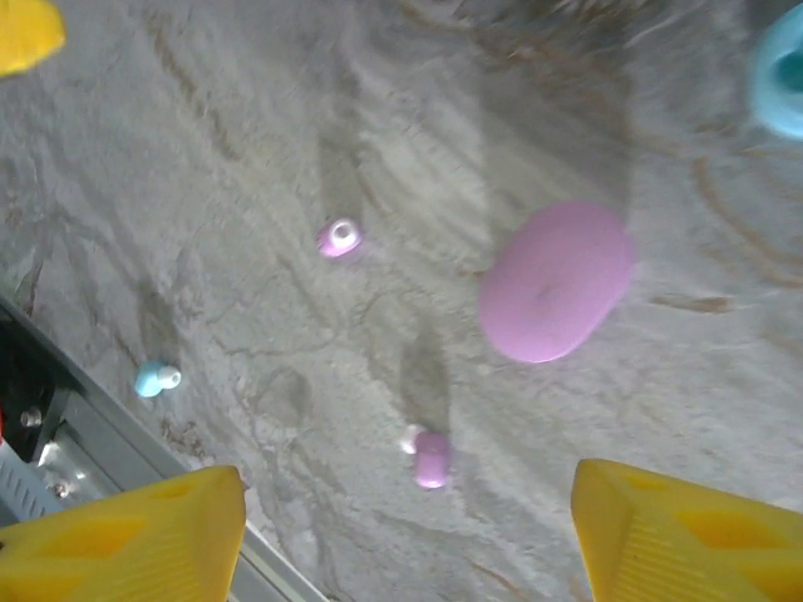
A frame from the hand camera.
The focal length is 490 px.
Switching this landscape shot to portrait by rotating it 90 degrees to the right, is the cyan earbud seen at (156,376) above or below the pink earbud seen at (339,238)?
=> Above
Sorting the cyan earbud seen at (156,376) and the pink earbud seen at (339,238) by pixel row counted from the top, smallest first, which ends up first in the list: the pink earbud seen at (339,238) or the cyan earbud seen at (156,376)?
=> The pink earbud
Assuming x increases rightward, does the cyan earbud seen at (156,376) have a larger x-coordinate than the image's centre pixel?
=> No
